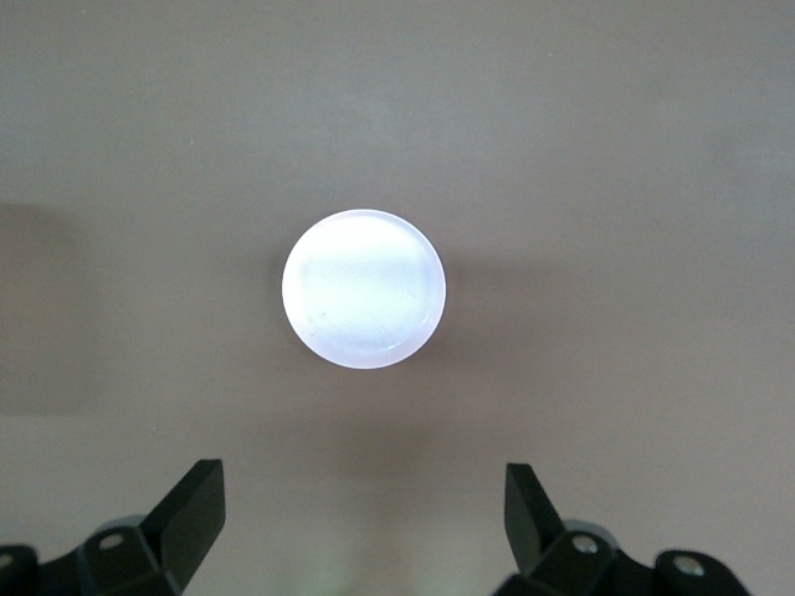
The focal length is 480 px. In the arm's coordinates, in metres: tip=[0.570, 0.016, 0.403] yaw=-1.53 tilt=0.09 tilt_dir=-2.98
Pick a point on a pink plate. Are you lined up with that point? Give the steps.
Pink plate: at (363, 289)
Going straight down, the gripper lands at: (383, 282)
Error right in the picture ≈ -0.023 m
Error up in the picture ≈ -0.008 m
Picture right, in the arm's axes = (cos(yaw), sin(yaw)) = (cos(-1.53), sin(-1.53)) = (0.041, -0.999)
Picture up, in the arm's axes = (-sin(yaw), cos(yaw)) = (0.999, 0.041)
Move = error right × picture right + error up × picture up = -0.023 × (0.041, -0.999) + (-0.008) × (0.999, 0.041) = (-0.009, 0.023) m
Goal = tip + move = (0.570, 0.016) + (-0.009, 0.023) = (0.561, 0.039) m
Distance to move = √((-0.009)² + 0.023²) = 0.025 m
Lined up (within 0.02 m)? 0.025 ≥ 0.02, so no
